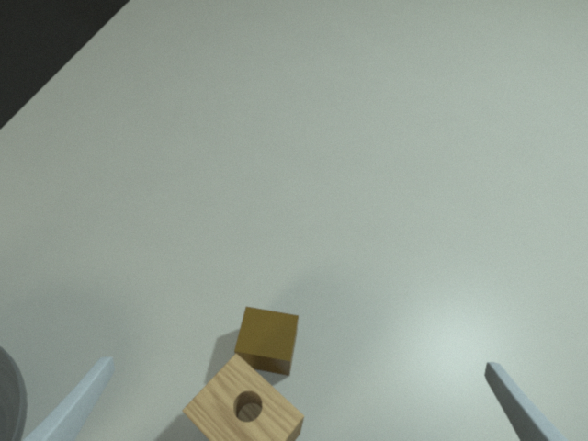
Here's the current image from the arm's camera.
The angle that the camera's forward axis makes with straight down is 36 degrees.
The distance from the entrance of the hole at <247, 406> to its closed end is 1.4 inches.
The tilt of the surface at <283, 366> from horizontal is 90 degrees.
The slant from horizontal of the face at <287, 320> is 0 degrees.
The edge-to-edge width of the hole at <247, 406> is 0.7 inches.
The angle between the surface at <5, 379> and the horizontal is 47 degrees.
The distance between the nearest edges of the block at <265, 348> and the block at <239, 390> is 0.4 inches.
